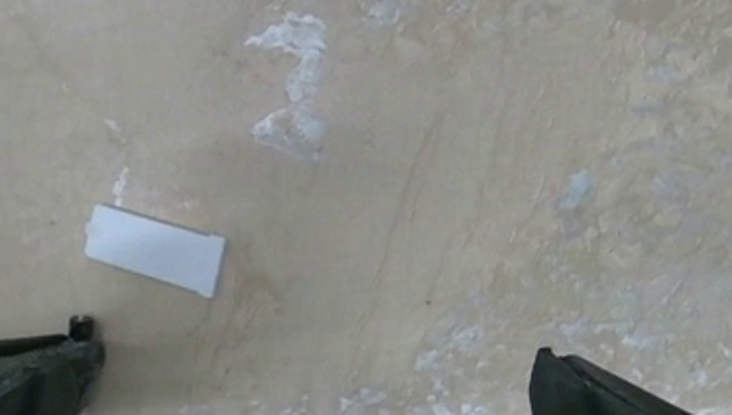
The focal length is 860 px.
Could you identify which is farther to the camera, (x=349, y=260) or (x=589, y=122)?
(x=349, y=260)

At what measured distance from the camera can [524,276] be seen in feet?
1.096

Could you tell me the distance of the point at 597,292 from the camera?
329 mm

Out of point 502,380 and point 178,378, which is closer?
point 502,380

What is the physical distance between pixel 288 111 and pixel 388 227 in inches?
2.45

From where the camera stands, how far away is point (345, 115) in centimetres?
34.2

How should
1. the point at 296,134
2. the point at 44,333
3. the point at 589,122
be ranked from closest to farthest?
the point at 589,122 → the point at 296,134 → the point at 44,333

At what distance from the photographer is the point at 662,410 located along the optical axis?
0.356 ft

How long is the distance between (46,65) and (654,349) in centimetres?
27.6

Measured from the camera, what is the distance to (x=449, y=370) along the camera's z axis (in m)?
0.342

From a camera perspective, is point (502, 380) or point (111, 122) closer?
point (502, 380)

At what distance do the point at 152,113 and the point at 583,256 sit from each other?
184mm

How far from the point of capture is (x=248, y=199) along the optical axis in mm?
352

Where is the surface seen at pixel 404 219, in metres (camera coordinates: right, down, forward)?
(0.015, 0.005, 0.341)

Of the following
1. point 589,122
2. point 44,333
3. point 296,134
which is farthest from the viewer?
point 44,333

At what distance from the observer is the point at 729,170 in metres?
0.317

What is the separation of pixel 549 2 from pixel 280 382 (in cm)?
18.5

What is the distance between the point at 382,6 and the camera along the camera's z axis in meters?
0.336

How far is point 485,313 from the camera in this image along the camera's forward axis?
338 millimetres

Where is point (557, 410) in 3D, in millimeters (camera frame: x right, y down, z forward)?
(29, 31, 134)

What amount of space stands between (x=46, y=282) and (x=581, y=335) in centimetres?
22.9

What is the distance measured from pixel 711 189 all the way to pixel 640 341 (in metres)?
0.062

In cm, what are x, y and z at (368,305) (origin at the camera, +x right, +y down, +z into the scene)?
(0.1, 4.0, 34.6)
